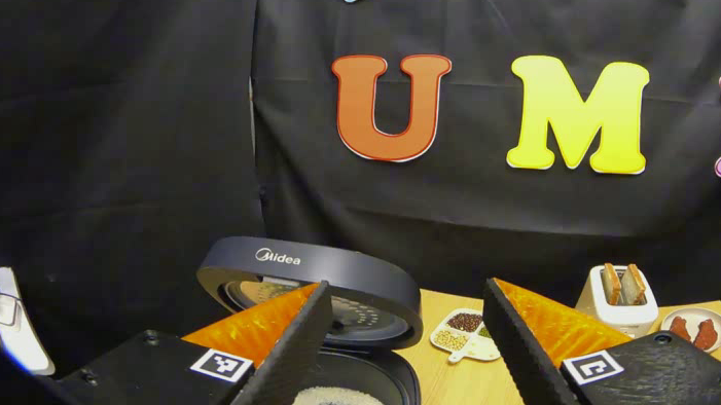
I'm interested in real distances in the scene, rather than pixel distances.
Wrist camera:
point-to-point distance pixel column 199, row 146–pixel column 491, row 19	83.1 cm
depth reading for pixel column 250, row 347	9.8 cm
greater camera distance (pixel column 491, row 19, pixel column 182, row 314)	Pixel column 182, row 314
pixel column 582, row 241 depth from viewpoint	63.9 cm
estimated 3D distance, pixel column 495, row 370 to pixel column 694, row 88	81.0 cm
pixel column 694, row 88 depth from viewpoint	40.4 cm
